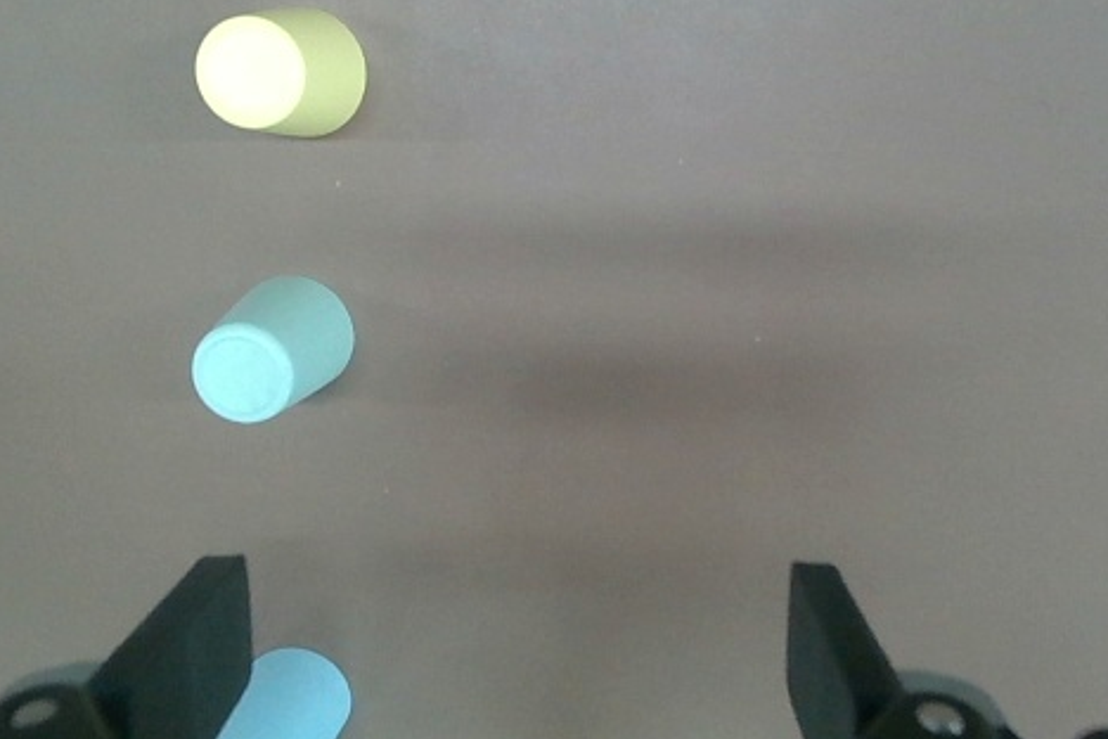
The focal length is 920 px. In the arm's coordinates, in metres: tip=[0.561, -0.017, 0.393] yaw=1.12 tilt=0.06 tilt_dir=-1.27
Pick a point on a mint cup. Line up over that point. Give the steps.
Mint cup: at (285, 339)
Where the gripper would land: (594, 244)
Gap right in the picture ≈ -0.166 m
Gap up in the picture ≈ -0.040 m
Picture right, in the arm's axes = (cos(yaw), sin(yaw)) = (cos(1.12), sin(1.12)) = (0.436, 0.900)
Picture up, in the arm's axes = (-sin(yaw), cos(yaw)) = (-0.900, 0.436)
Move = gap right × picture right + gap up × picture up = -0.166 × (0.436, 0.900) + (-0.040) × (-0.900, 0.436) = (-0.036, -0.167) m
Target = tip + move = (0.561, -0.017) + (-0.036, -0.167) = (0.525, -0.184) m
Distance to move = √((-0.036)² + (-0.167)²) = 0.171 m
Already lined up (within 0.02 m)? 0.171 ≥ 0.02, so no
